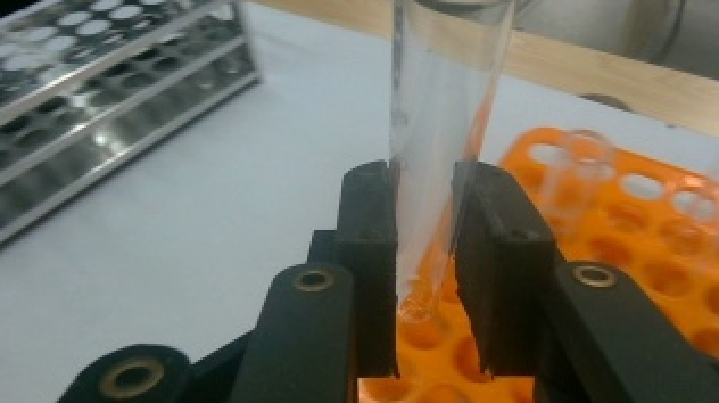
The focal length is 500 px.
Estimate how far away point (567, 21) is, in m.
1.787
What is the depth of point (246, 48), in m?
0.362
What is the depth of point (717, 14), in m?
1.733
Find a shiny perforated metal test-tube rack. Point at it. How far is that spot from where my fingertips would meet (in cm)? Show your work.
Where the fingertips would meet: pixel (427, 238), depth ~ 11.2 cm
Shiny perforated metal test-tube rack: pixel (42, 101), depth ~ 26.8 cm
Forward = object depth - fingertip depth = 26.8 - 11.2 = 15.6 cm
Right of the fingertips ~ -19.8 cm
Down from the fingertips ~ -6.5 cm
Distance = sqrt(forward**2 + right**2 + down**2) = sqrt(15.6**2 + (-19.8)**2 + (-6.5)**2) = 26.0 cm
